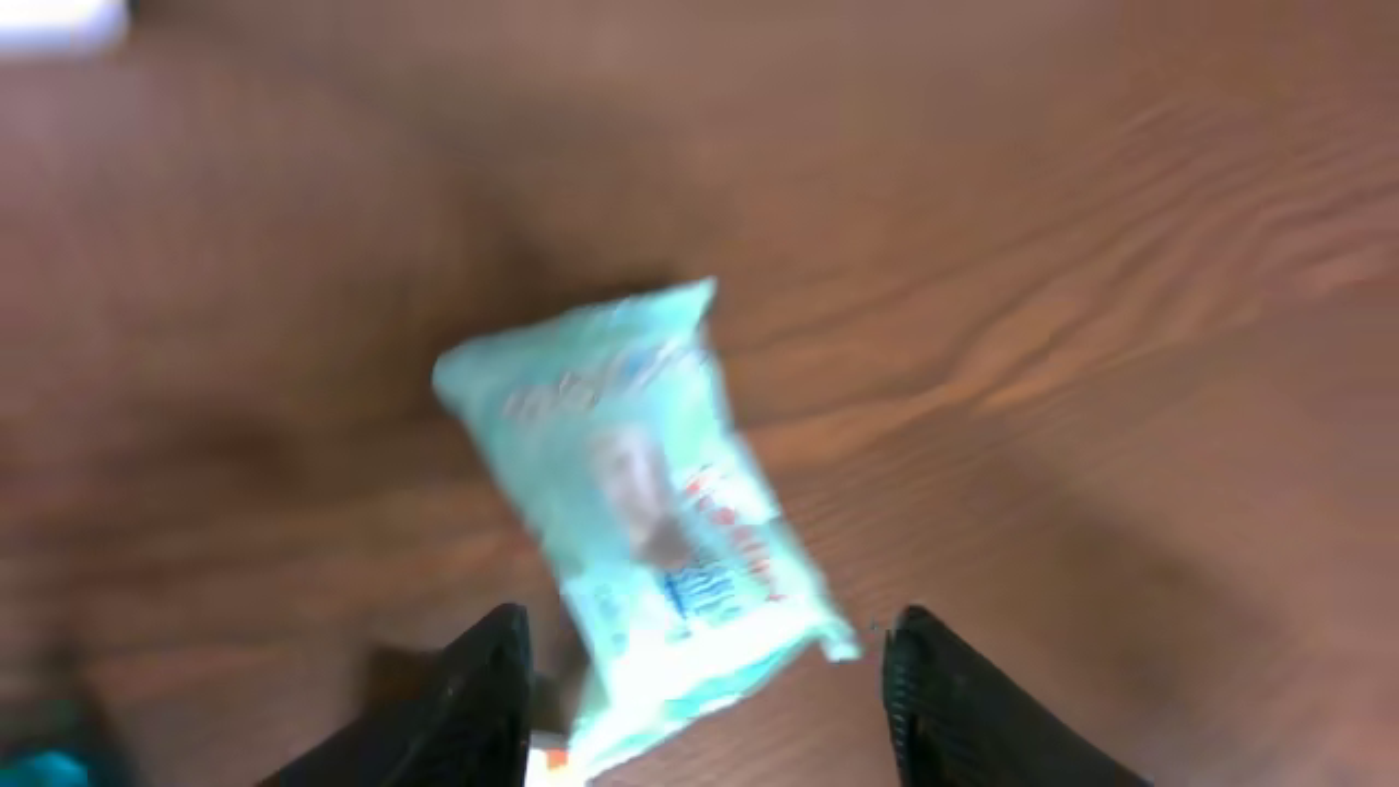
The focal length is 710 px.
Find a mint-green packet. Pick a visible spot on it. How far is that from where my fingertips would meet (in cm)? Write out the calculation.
Where the fingertips would meet: pixel (697, 645), depth ≈ 9.5 cm
Mint-green packet: pixel (635, 512), depth ≈ 19.3 cm
Ahead = object depth − fingertip depth = 19.3 − 9.5 = 9.8 cm
Right of the fingertips ≈ -1.8 cm
Down from the fingertips ≈ -0.2 cm
Total distance = √(ahead² + right² + down²) = √(9.8² + (-1.8)² + (-0.2)²) = 10.0 cm
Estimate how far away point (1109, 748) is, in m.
0.259
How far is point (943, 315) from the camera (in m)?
0.289
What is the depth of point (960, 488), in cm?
26.9
